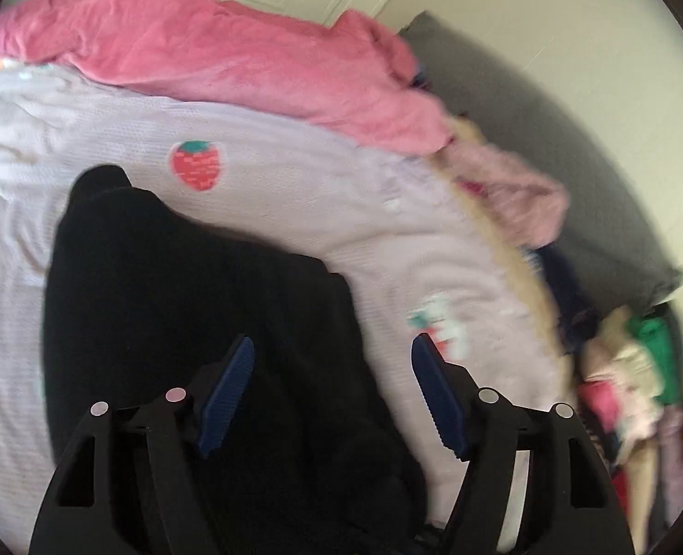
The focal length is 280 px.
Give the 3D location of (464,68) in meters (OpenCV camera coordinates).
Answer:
(0.708, -1.165, 1.163)

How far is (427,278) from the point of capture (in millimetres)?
363

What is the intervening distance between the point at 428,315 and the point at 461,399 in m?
0.261

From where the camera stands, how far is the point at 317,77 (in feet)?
1.099

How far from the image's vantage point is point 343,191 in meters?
0.353

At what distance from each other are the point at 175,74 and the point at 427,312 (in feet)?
1.426

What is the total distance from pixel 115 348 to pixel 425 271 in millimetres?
349

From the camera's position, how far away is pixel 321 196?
321mm

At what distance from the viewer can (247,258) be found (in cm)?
18.9

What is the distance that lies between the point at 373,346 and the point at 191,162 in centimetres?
25.2

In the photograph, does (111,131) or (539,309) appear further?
(539,309)

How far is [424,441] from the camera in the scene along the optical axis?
219mm

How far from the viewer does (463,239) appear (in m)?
0.493

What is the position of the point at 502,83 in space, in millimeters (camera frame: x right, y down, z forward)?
(855, -1002, 1039)

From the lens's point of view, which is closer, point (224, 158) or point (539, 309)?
point (224, 158)

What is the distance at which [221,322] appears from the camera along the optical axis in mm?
155

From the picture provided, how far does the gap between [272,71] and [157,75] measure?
156mm

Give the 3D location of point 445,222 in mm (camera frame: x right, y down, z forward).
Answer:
(193, -100, 492)

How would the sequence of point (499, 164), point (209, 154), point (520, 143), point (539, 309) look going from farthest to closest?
point (520, 143) → point (499, 164) → point (539, 309) → point (209, 154)

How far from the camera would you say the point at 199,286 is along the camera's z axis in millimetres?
155

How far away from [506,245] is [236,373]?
83.6cm

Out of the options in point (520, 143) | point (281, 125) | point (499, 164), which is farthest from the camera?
point (520, 143)
